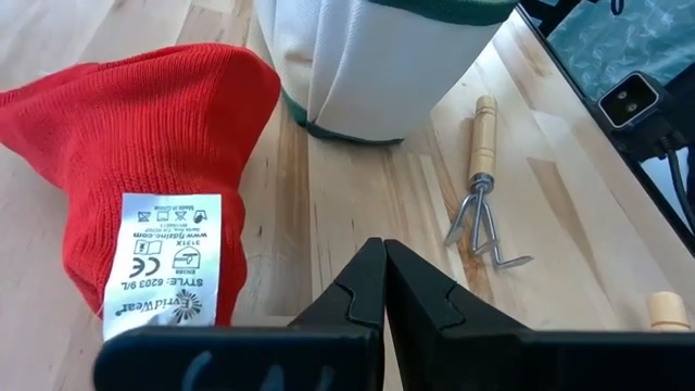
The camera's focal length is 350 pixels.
Measured from the camera, the surface at (273,217) is 19 cm away.
Measured from the camera, the surface at (436,133) is 28 cm away.
Measured from the camera, the surface at (141,211) is 10 cm away.
